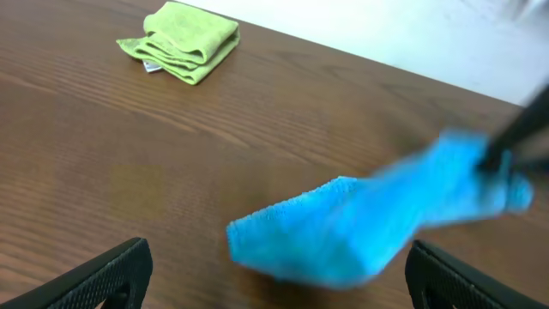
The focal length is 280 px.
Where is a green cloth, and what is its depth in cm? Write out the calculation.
Pixel: (191, 39)
Edge pixels: (144, 20), (223, 57)
Span in pixels = √((223 - 144)² + (57 - 20)²) = 87 px
Real span ≈ 12.4 cm
Depth = focal length · real span / span in pixels = 280 · 12.4 / 87 = 39.9 cm
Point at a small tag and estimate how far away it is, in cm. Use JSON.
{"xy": [151, 67], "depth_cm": 36.6}
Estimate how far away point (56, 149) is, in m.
0.256
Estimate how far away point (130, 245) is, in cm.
8.5
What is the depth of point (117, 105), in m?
0.314
